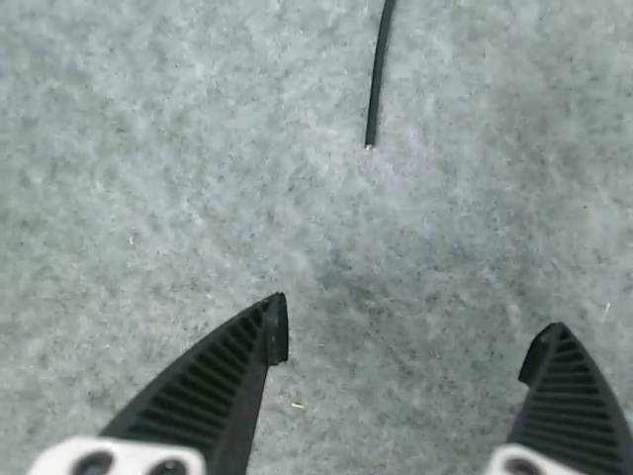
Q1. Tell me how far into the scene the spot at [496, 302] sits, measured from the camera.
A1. 15.0 centimetres

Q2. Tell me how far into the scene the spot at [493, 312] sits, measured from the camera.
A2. 14.9 centimetres

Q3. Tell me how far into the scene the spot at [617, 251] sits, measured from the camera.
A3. 15.2 centimetres

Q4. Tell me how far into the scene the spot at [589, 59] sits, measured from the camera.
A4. 15.1 centimetres

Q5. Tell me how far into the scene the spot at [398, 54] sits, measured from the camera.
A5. 14.6 centimetres

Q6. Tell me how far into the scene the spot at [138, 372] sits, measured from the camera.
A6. 14.1 centimetres

